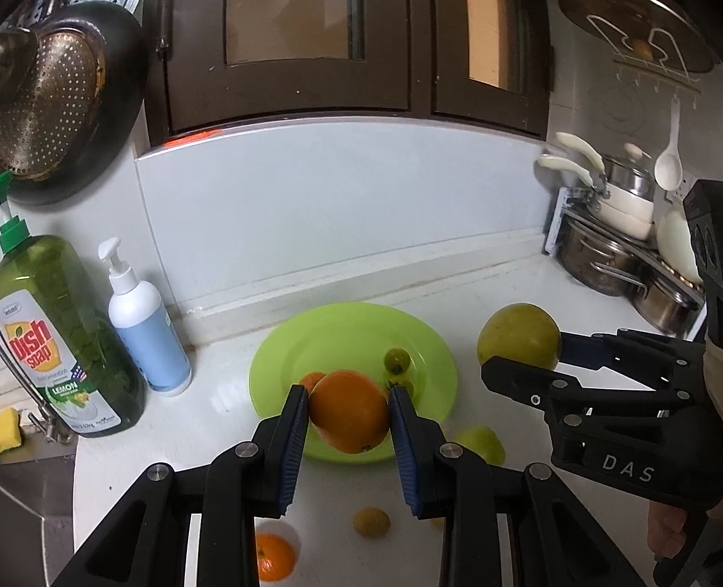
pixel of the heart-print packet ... not visible
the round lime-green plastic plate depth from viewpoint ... 37.6 cm
